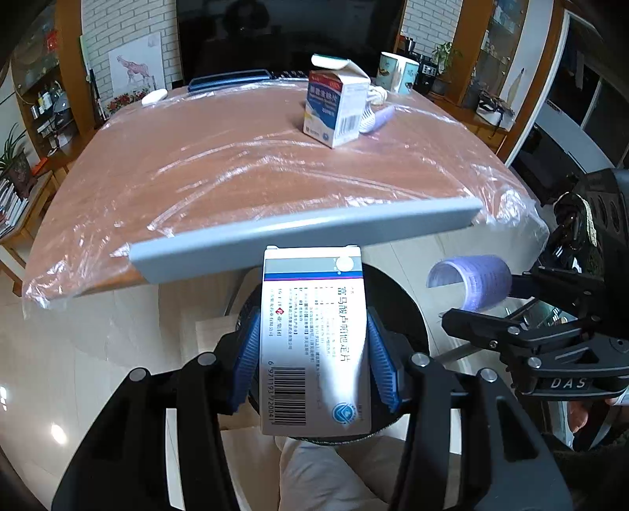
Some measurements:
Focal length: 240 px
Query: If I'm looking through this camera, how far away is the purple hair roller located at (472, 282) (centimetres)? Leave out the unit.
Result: 12.0
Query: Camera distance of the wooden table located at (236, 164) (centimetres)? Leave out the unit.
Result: 20.6
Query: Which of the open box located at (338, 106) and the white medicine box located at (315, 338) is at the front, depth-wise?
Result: white medicine box
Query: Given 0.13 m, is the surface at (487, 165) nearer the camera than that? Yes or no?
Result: no
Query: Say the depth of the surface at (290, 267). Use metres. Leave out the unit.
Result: 0.119
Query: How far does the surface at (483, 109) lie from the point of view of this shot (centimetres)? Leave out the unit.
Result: 142.0
